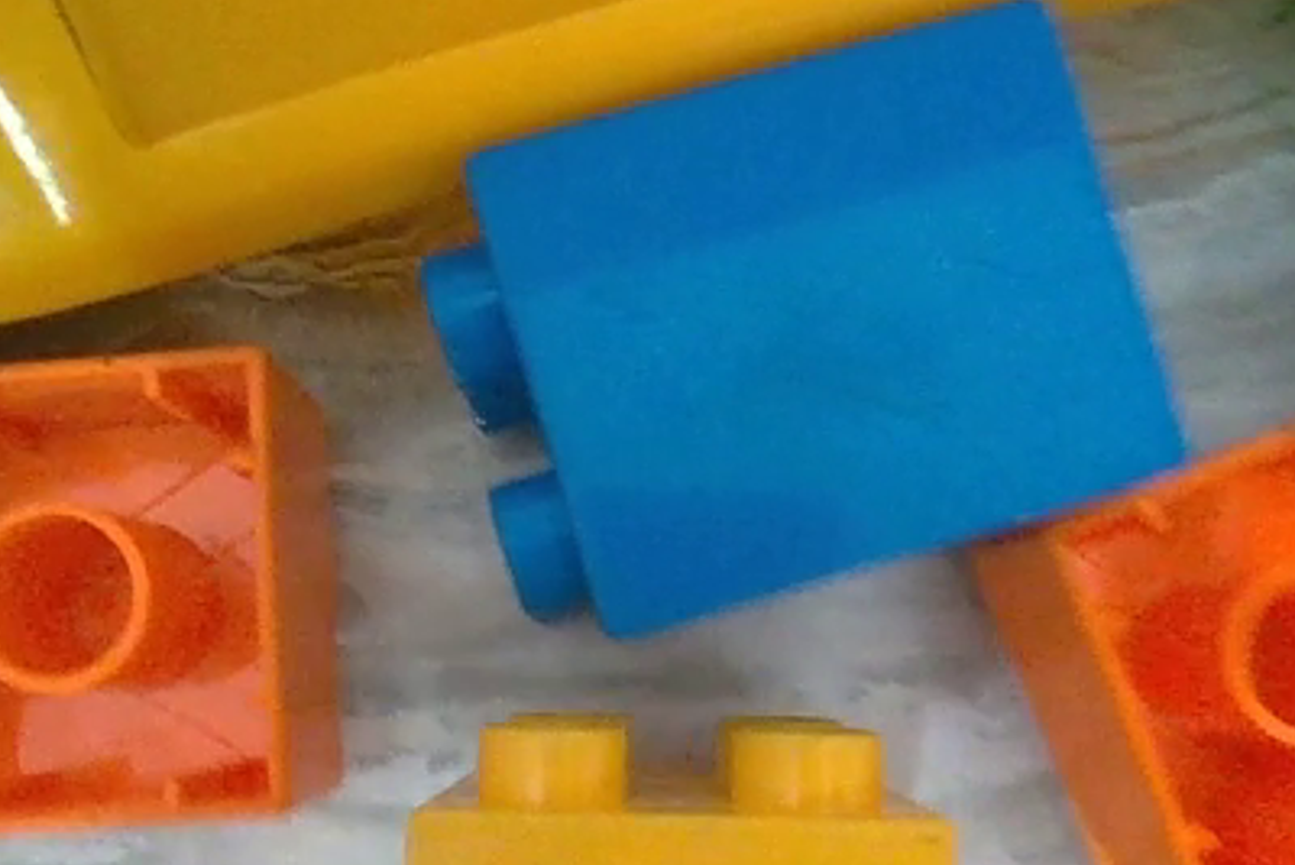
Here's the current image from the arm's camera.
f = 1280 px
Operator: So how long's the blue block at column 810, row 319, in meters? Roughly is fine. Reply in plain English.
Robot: The real-world length of the blue block at column 810, row 319 comes to approximately 0.04 m.
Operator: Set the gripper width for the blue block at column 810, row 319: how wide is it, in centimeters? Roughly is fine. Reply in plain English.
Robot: The width across the blue block at column 810, row 319 works out to 3 cm.
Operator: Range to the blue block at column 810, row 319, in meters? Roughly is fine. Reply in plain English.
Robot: The depth of the blue block at column 810, row 319 is 0.08 m.
